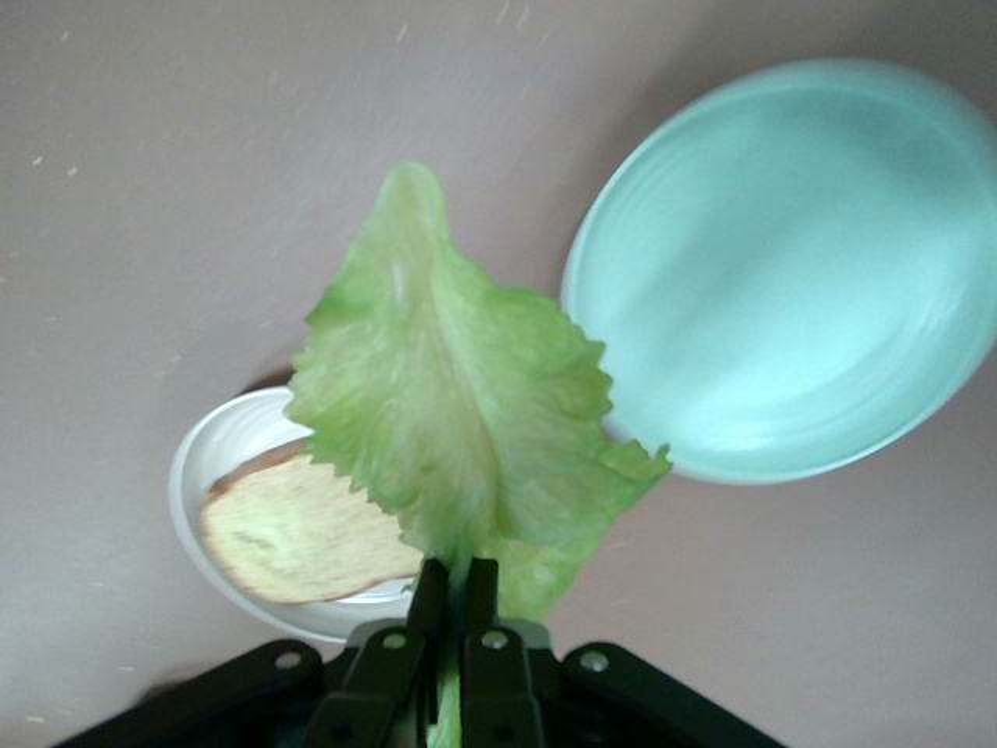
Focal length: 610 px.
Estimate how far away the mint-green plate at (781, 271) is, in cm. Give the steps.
True size: about 20.4 cm
Edges: (779, 67), (779, 480)
Apparent size = 480 - 67 = 413 px
Distance from the camera = focal length * true size / apparent size = 610 * 20.4 / 413 = 30.1 cm
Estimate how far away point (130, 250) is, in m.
0.34
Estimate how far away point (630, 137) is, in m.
0.28
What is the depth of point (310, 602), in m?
0.41
